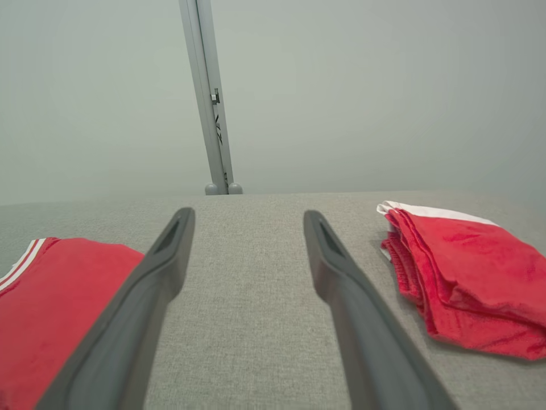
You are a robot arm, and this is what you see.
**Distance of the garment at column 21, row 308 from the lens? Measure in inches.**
9.5

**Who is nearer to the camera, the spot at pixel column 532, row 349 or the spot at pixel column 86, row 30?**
spot at pixel column 532, row 349

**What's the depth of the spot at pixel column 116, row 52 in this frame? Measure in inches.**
25.2

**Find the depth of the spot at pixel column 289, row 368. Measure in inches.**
8.7

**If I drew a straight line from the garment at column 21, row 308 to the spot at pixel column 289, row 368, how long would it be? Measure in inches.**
10.0

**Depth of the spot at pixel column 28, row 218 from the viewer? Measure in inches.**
18.4

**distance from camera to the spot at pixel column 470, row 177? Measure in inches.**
28.5

